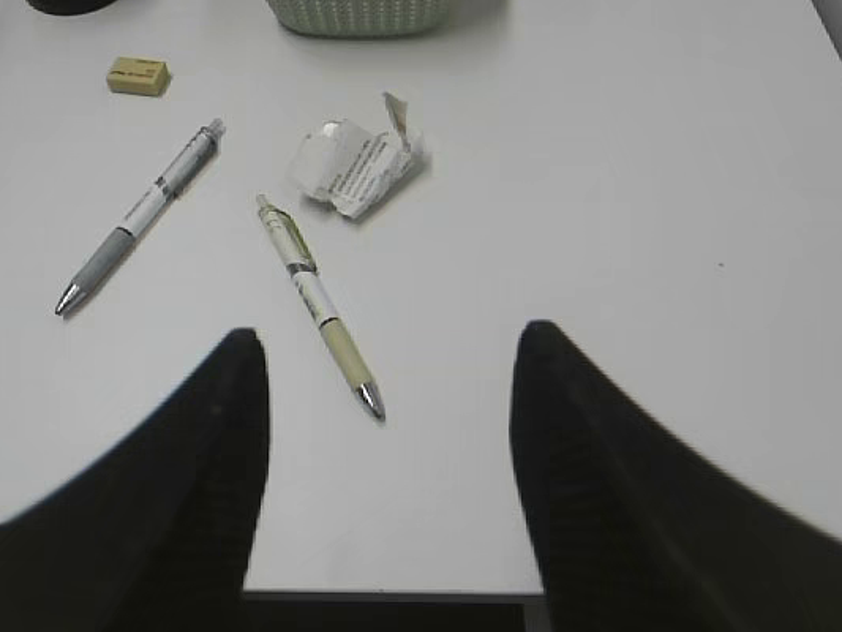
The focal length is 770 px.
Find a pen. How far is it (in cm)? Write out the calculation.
Position in the image: (202, 146)
Edge pixels: (56, 314), (222, 125)
Span in the image = √((222 − 56)² + (314 − 125)²) = 252 px
Actual span ≈ 14.5 cm
Distance = focal length × actual span ÷ span in the image = 770 × 14.5 ÷ 252 = 44.3 cm
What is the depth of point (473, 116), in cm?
47.2
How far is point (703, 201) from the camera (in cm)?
42.8
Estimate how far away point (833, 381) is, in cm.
36.2
